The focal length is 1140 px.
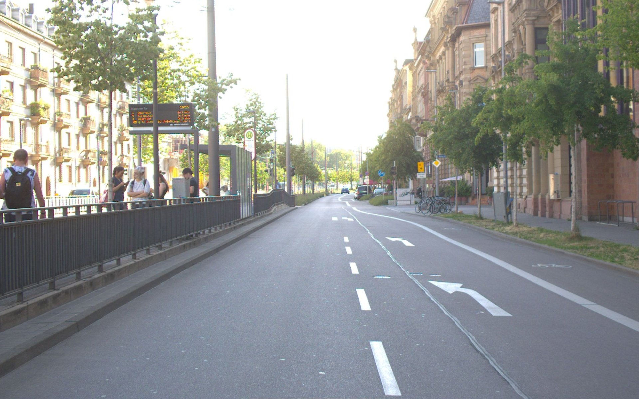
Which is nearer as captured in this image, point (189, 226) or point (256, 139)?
point (189, 226)

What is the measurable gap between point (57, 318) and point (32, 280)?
0.48 metres

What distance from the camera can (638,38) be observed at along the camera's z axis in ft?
66.5

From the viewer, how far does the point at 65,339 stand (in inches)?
427

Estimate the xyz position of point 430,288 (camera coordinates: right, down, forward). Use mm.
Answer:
(1751, 1441, 17714)

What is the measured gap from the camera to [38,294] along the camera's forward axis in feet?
41.6

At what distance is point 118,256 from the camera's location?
1671 centimetres

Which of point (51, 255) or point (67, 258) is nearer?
point (51, 255)

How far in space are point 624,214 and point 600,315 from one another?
96.7ft

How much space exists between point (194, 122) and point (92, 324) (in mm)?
17394

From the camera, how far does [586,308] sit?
50.4ft

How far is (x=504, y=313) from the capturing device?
570 inches

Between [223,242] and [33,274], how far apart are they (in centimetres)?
1632

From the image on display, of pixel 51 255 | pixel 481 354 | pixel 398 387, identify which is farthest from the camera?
pixel 51 255

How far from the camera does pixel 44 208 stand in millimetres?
14827

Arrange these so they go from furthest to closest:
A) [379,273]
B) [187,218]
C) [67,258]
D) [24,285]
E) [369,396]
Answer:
[187,218] → [379,273] → [67,258] → [24,285] → [369,396]

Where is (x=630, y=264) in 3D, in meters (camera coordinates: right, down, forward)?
(6.06, 1.33, 22.04)

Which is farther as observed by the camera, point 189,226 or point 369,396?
point 189,226

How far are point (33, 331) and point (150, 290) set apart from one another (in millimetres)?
4835

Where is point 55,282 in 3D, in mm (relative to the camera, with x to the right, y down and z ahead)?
(-3001, 988, 13045)

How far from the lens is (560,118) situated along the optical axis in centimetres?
3022

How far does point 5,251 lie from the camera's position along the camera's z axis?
1102cm

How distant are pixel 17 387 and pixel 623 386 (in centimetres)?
475
